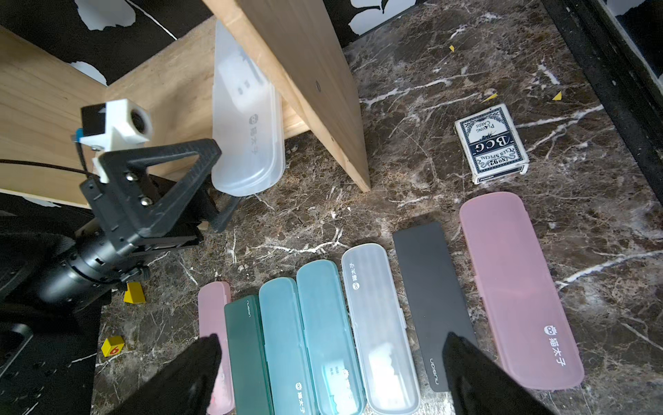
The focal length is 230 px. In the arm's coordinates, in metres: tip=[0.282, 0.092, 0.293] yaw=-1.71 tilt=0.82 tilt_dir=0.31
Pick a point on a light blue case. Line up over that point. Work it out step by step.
Light blue case: pixel (328, 334)
Where the gripper would land: (408, 298)
Gap right in the picture ≈ -0.127 m
Gap up in the picture ≈ -0.057 m
Picture right, in the arm's axes = (cos(yaw), sin(yaw)) = (cos(-1.71), sin(-1.71)) = (-0.139, -0.990)
Picture up, in the arm's axes = (-sin(yaw), cos(yaw)) = (0.990, -0.139)
Move = gap right · picture right + gap up · picture up = -0.127 · (-0.139, -0.990) + (-0.057) · (0.990, -0.139) = (-0.039, 0.134) m
Target = tip + move = (0.282, 0.092) + (-0.039, 0.134) = (0.243, 0.226) m
Length of the move = √((-0.039)² + 0.134²) = 0.140 m
Lined up before the move (within 0.02 m)? 0.140 ≥ 0.02, so no
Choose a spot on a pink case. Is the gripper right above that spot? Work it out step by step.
Pink case: pixel (537, 349)
Where the gripper would land: (408, 298)
Gap right in the picture ≈ 0.139 m
Gap up in the picture ≈ -0.048 m
Picture right, in the arm's axes = (cos(yaw), sin(yaw)) = (cos(-1.71), sin(-1.71)) = (-0.139, -0.990)
Picture up, in the arm's axes = (-sin(yaw), cos(yaw)) = (0.990, -0.139)
Move = gap right · picture right + gap up · picture up = 0.139 · (-0.139, -0.990) + (-0.048) · (0.990, -0.139) = (-0.067, -0.131) m
Target = tip + move = (0.282, 0.092) + (-0.067, -0.131) = (0.215, -0.039) m
Length of the move = √((-0.067)² + (-0.131)²) = 0.147 m
Lined up (within 0.02 m)? 0.147 ≥ 0.02, so no
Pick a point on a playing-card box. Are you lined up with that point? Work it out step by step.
Playing-card box: pixel (496, 154)
Where the gripper would land: (408, 298)
Gap right in the picture ≈ 0.131 m
Gap up in the picture ≈ 0.182 m
Picture right, in the arm's axes = (cos(yaw), sin(yaw)) = (cos(-1.71), sin(-1.71)) = (-0.139, -0.990)
Picture up, in the arm's axes = (-sin(yaw), cos(yaw)) = (0.990, -0.139)
Move = gap right · picture right + gap up · picture up = 0.131 · (-0.139, -0.990) + 0.182 · (0.990, -0.139) = (0.162, -0.155) m
Target = tip + move = (0.282, 0.092) + (0.162, -0.155) = (0.444, -0.063) m
Length of the move = √(0.162² + (-0.155)²) = 0.224 m
Lined up (within 0.02 m)? 0.224 ≥ 0.02, so no
